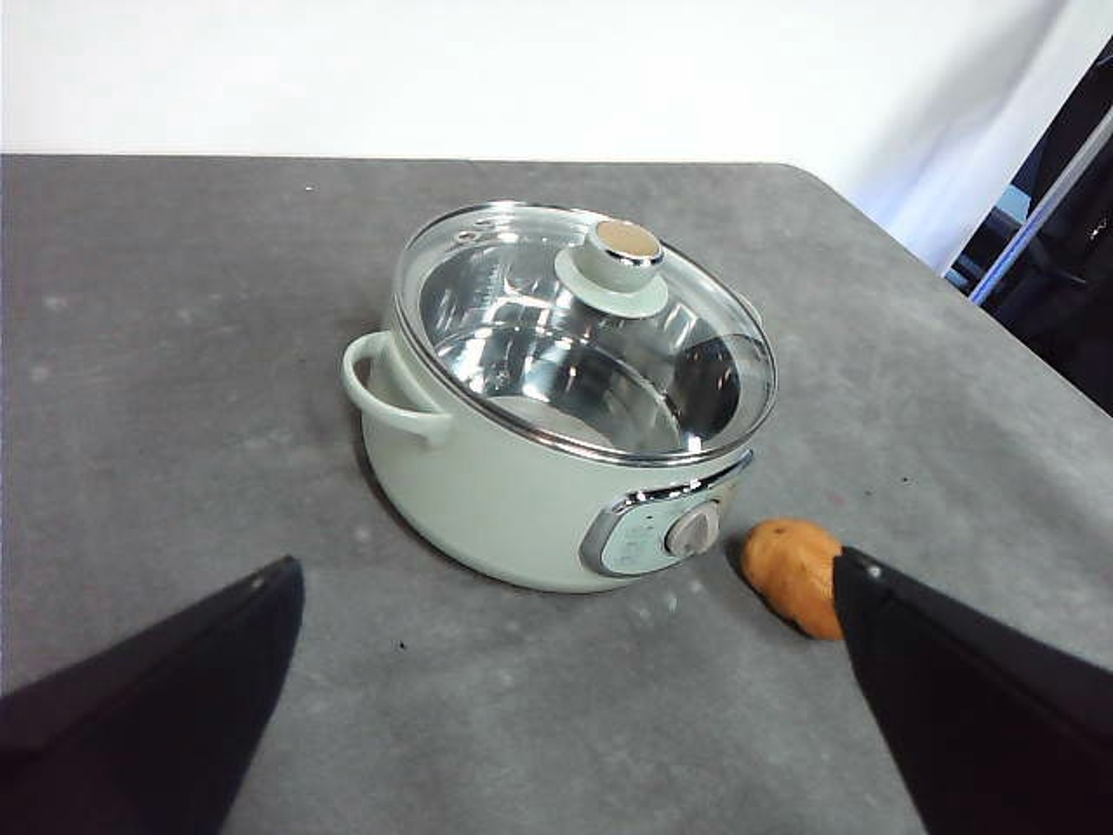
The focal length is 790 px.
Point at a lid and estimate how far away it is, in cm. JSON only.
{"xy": [644, 373], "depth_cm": 56.7}
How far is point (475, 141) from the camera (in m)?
0.88
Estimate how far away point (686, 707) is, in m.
0.47
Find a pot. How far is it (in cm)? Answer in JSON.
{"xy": [566, 395], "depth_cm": 58.4}
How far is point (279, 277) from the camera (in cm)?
63.9
